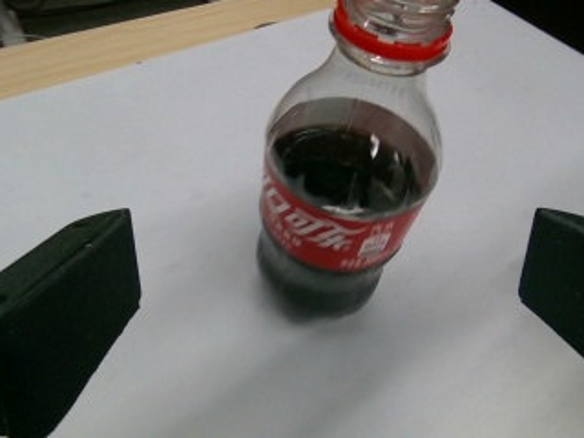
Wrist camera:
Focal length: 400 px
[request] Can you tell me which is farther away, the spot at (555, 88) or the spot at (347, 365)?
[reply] The spot at (555, 88)
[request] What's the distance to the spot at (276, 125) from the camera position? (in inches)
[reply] Roughly 5.2 inches
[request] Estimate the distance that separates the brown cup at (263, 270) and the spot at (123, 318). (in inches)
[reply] Not in frame
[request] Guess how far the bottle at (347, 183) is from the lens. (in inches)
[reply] Roughly 4.8 inches
